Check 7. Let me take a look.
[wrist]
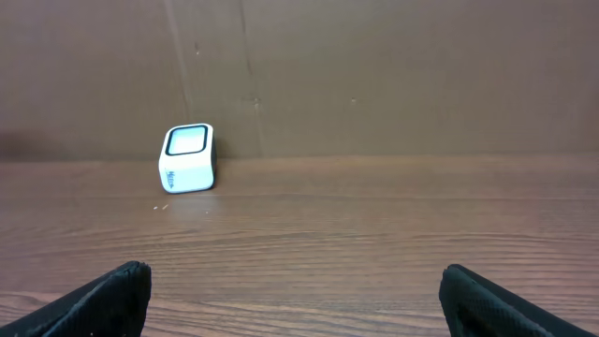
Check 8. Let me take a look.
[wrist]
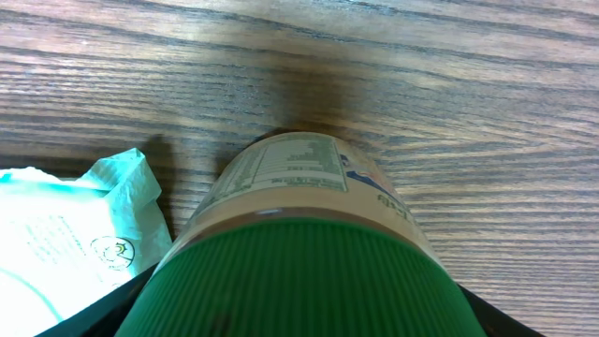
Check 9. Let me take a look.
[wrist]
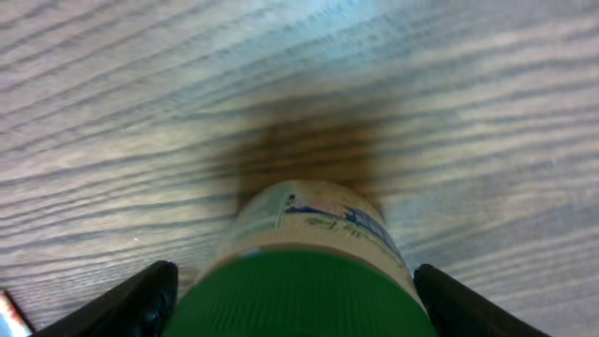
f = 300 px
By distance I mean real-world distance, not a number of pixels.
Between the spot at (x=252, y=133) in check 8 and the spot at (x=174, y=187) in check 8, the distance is 3.7 cm.
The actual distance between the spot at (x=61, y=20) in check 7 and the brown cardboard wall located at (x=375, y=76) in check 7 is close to 61.8 cm.
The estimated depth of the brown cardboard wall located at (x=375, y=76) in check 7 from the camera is 55.3 cm.
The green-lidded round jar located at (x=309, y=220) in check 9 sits 8.6 cm from the camera.
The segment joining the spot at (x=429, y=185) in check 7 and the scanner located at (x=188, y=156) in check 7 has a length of 40.5 cm.
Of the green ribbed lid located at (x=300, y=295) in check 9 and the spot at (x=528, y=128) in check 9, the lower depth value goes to the green ribbed lid located at (x=300, y=295) in check 9.
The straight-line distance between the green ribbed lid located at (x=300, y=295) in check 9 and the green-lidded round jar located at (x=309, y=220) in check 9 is 2.8 cm.
